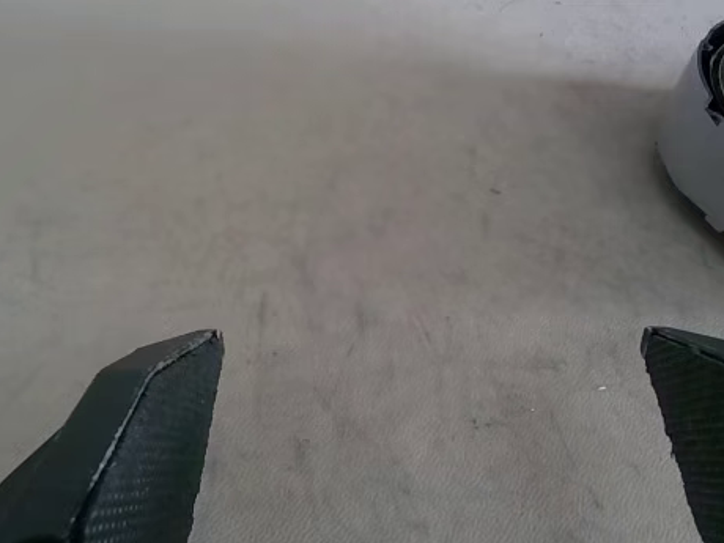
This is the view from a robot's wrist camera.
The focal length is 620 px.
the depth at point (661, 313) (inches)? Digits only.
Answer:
6.0
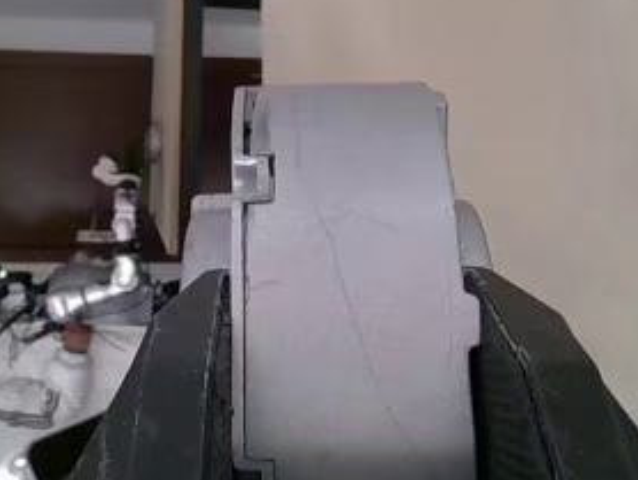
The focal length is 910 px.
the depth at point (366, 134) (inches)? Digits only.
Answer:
3.9
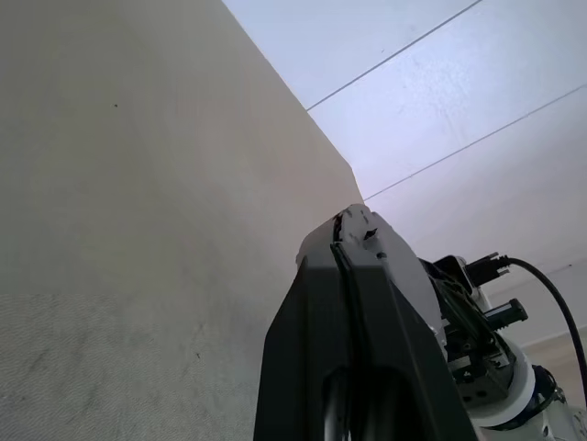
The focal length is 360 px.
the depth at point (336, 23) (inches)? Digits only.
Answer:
25.2
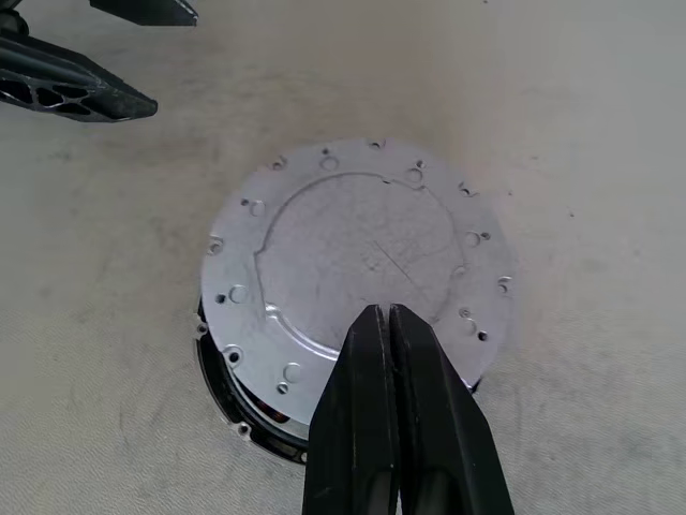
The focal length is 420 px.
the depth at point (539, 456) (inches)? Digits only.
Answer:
5.5
